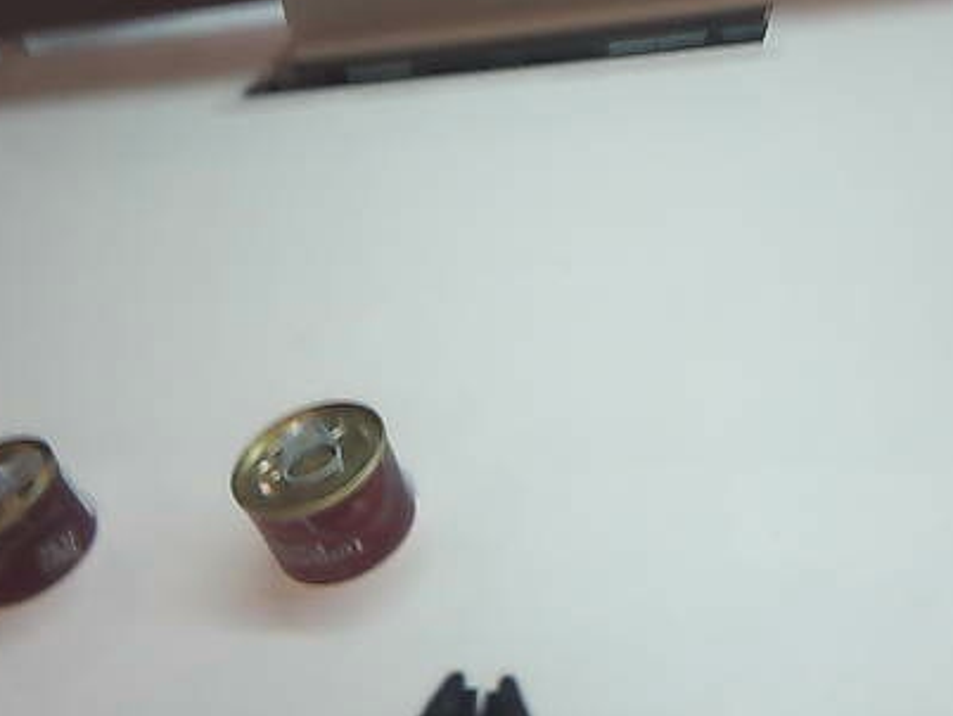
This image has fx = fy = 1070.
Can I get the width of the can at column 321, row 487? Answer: 4.9 centimetres
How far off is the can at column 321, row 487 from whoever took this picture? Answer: 35.8 centimetres
